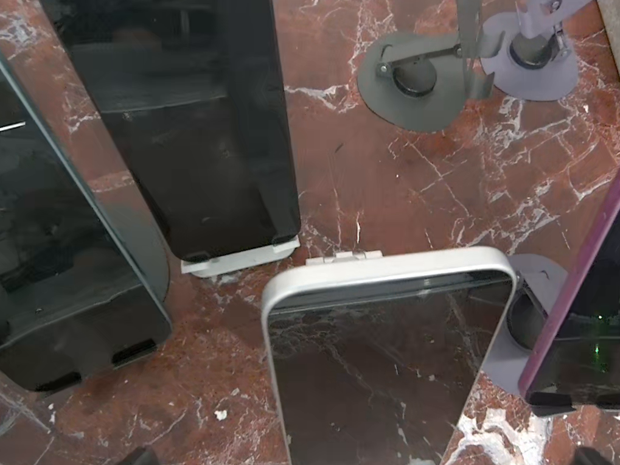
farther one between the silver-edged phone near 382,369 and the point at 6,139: point at 6,139
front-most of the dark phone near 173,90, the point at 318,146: dark phone near 173,90
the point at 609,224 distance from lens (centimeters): 12.8
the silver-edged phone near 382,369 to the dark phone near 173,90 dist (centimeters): 12.4
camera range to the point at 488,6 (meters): 0.333
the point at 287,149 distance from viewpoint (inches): 7.8
